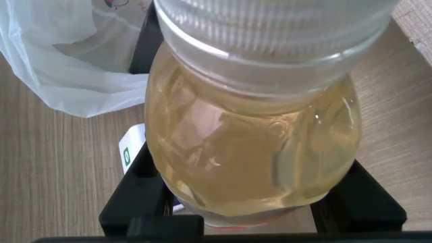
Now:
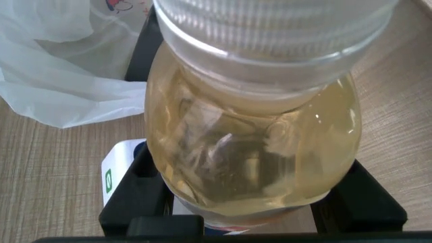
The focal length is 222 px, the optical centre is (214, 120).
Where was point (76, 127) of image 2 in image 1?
[95, 116]
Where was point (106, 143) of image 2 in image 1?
[120, 127]
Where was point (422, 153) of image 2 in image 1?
[391, 120]
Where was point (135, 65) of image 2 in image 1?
[138, 59]
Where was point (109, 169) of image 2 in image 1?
[126, 147]
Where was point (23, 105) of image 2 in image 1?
[55, 102]
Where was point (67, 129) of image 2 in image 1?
[88, 118]
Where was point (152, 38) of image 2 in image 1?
[150, 36]
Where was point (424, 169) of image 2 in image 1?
[391, 134]
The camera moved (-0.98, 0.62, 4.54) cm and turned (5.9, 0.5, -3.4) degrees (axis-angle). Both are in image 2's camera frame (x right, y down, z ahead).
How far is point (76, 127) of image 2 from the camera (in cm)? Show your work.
In image 1: (95, 116)
Lens distortion: small
With the camera's turn undone = (95, 116) rotated by (-5.9, -0.5, 3.4) degrees = (92, 132)
Shift in x = 92 - 76 = 16 px
Pixels from centre = 92 - 214 = -122 px
Depth = (focal length * move right - pixels from centre * move ahead) / shift = (222 * (-0.98) - (-122) * 4.54) / 16 = (-217.56 - (-553.88)) / 16 = 336.32 / 16 = 21.0 cm
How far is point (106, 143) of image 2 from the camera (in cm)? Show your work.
In image 1: (120, 127)
Lens distortion: small
With the camera's turn undone = (120, 127) rotated by (-5.9, -0.5, 3.4) degrees = (116, 144)
Shift in x = 116 - 106 = 10 px
Pixels from centre = 116 - 214 = -98 px
Depth = (focal length * move right - pixels from centre * move ahead) / shift = (222 * (-0.98) - (-98) * 4.54) / 10 = (-217.56 - (-444.92)) / 10 = 227.36 / 10 = 22.7 cm
